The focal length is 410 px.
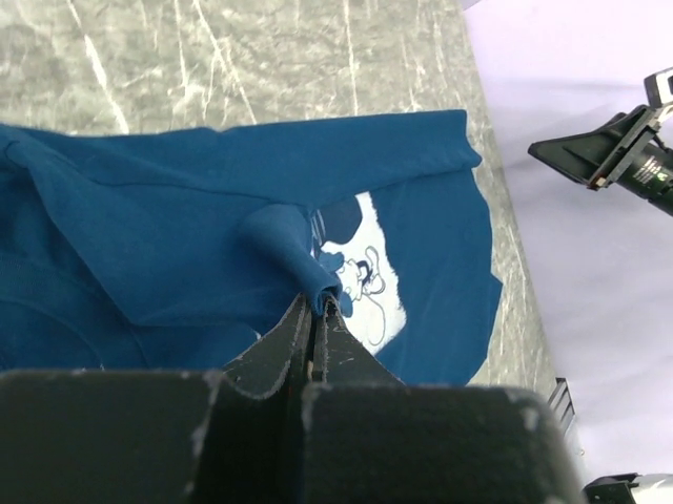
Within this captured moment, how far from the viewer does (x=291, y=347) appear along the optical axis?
94 mm

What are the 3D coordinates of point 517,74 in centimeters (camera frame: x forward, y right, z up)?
(70.1, 31.4, 31.1)

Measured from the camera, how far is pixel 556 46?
657mm

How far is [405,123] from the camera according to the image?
0.49 m

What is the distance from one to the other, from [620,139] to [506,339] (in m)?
0.31

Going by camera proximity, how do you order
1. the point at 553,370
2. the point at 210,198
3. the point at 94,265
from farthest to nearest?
1. the point at 553,370
2. the point at 210,198
3. the point at 94,265

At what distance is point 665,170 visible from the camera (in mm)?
472

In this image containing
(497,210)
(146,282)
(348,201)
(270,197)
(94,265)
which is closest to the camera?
(94,265)

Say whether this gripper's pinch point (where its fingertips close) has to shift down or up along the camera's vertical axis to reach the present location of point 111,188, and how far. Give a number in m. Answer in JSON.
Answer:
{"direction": "up", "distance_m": 0.058}

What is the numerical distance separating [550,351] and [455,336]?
14.09 inches

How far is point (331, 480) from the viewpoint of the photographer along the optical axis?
29mm

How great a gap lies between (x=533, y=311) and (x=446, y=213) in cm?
31.0

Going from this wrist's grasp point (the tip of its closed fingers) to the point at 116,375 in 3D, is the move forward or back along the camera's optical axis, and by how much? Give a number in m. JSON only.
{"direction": "back", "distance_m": 0.115}

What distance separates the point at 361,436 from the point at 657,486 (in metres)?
0.60

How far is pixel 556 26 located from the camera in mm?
651

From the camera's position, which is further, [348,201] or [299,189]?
[348,201]

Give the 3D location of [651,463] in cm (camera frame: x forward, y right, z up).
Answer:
(71.0, 55.1, -36.4)

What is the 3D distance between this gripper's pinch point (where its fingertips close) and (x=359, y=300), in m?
0.25

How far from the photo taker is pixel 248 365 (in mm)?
82

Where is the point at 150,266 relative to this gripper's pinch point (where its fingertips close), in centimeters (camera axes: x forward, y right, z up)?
(10.6, -10.9, 1.0)

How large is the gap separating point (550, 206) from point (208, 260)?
2.084ft

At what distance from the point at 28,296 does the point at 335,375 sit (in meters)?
0.20

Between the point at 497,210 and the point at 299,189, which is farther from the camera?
the point at 497,210

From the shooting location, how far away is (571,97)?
0.66m

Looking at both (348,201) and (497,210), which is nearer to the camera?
(348,201)

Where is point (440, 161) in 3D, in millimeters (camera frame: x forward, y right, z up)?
(531, 136, 121)

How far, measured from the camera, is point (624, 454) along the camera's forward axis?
734mm
